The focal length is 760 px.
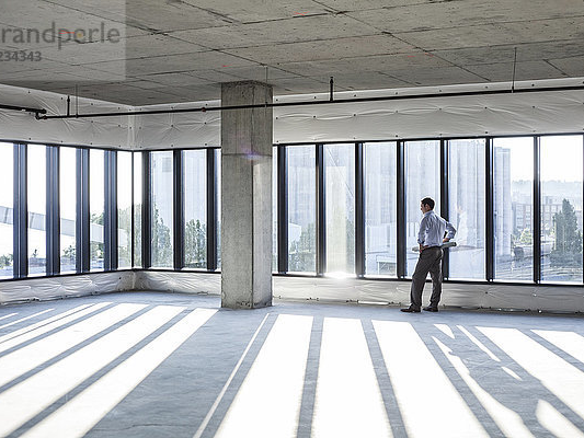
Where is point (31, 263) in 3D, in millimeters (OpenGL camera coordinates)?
(-4387, -746, -12789)

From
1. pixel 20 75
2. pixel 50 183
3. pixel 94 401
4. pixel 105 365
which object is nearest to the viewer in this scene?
pixel 94 401

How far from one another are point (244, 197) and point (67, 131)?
3.76 m

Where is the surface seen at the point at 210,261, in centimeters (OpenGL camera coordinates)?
(-150, -78, -1403)

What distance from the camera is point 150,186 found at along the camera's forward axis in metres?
14.7

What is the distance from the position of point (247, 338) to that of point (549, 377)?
139 inches

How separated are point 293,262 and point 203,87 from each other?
344cm

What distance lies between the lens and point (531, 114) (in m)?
11.5

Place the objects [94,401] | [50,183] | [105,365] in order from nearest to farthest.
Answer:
1. [94,401]
2. [105,365]
3. [50,183]

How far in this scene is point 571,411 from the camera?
5.93 meters

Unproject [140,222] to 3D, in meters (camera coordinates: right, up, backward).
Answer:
(-2.94, -0.07, -14.80)

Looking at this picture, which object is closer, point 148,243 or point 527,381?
point 527,381

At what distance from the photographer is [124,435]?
5.29 m

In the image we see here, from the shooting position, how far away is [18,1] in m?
7.03

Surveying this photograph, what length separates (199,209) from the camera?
1415cm

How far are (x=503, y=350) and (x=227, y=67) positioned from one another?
204 inches

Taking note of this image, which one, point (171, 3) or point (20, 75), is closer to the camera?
point (171, 3)

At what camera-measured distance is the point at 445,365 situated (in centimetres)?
763

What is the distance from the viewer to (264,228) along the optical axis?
1195 centimetres

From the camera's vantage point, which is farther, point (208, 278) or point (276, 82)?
point (208, 278)

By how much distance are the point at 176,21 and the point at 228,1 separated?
0.99m

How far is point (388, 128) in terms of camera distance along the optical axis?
12428 mm

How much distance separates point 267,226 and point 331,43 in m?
3.92
